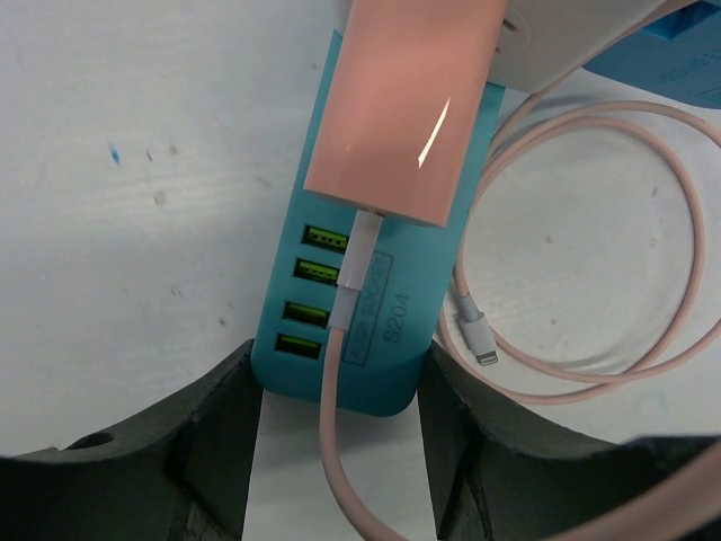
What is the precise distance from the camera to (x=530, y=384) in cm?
16.4

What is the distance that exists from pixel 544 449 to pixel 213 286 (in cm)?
11.5

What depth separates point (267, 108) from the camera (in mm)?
141

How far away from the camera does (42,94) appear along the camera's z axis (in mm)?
133

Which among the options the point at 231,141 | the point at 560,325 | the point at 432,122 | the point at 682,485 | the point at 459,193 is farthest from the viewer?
the point at 560,325

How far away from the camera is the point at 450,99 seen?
0.079 metres

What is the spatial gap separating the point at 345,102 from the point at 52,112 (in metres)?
0.110

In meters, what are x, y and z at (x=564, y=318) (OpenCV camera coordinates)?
(0.073, 0.016, 0.162)

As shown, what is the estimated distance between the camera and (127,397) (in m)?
0.149

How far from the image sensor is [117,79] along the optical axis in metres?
0.135

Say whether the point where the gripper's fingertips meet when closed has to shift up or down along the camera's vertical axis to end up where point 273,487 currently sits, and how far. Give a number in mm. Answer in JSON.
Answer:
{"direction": "down", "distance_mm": 53}

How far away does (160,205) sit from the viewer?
141 millimetres

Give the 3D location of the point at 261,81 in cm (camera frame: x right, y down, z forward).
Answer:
(-3.4, -6.1, 13.9)

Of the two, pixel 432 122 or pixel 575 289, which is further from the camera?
pixel 575 289

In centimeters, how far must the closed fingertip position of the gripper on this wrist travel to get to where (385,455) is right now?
4.7

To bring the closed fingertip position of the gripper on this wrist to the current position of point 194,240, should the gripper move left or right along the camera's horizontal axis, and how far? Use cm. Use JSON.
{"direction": "left", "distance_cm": 4.9}

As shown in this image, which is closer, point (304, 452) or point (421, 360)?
point (421, 360)

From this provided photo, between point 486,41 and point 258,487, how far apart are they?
0.156 meters

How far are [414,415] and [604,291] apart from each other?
8.4 centimetres

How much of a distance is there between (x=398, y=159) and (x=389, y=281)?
1.76 inches

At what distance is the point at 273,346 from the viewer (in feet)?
0.393

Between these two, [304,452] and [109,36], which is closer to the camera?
[109,36]

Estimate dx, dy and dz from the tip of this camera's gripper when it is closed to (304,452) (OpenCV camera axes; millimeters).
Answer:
(-15, 40, 10)

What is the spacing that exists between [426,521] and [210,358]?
0.102 metres

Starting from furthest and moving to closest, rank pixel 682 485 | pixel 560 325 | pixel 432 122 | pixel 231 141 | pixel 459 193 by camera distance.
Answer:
pixel 560 325
pixel 231 141
pixel 459 193
pixel 432 122
pixel 682 485

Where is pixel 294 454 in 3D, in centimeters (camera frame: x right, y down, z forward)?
(-2.6, 6.5, 15.8)

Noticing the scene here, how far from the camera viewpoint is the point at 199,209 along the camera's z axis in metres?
0.143
